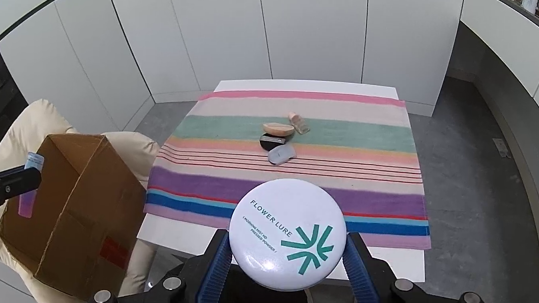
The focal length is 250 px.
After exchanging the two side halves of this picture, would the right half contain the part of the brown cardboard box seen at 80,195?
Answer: yes
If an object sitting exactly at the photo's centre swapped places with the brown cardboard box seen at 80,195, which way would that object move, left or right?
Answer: left
